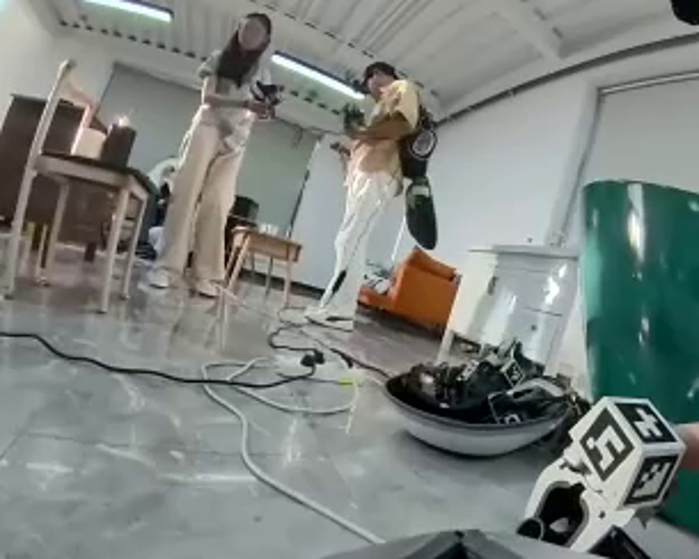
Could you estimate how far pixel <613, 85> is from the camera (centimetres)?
About 236.9 centimetres.
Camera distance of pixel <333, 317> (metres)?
Estimated at 2.099 metres.
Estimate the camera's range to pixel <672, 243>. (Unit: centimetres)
It's about 44.8 centimetres away.
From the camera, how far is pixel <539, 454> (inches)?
The camera is 24.0 inches from pixel <539, 454>.
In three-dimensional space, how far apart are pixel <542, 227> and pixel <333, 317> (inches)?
71.3 inches or so.
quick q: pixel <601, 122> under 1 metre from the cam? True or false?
false
